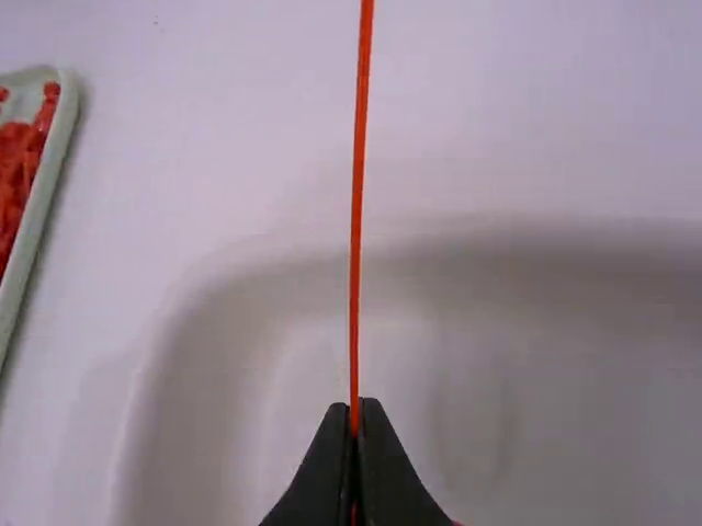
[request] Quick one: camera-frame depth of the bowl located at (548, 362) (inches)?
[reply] around 5.0 inches
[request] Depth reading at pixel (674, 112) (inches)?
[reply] around 5.4 inches
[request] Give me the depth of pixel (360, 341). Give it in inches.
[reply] around 5.9 inches
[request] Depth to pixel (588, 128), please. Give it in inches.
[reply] around 5.7 inches
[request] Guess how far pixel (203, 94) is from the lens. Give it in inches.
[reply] around 8.7 inches
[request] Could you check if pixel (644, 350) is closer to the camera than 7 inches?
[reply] yes
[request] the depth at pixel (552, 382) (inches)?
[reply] around 5.0 inches
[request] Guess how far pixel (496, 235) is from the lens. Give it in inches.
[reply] around 4.3 inches
